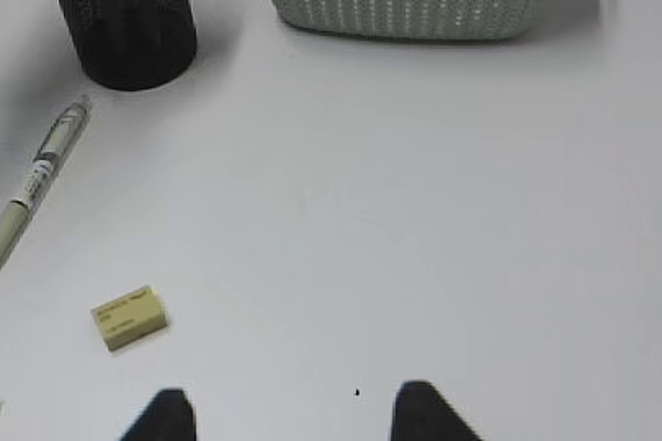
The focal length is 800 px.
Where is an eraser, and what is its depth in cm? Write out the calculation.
Location: (128, 319)
Opposite edges: (99, 332), (163, 302)
Size in the image = sqrt((163 - 99)**2 + (332 - 302)**2) = 71 px
Real size ~ 3.3 cm
Depth = focal length * real size / size in the image = 800 * 3.3 / 71 = 37.2 cm
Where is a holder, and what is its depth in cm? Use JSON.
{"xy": [111, 5], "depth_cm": 45.1}
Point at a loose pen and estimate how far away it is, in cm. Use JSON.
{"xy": [30, 191], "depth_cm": 43.9}
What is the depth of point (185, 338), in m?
0.386
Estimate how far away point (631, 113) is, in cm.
45.2
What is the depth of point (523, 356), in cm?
36.8
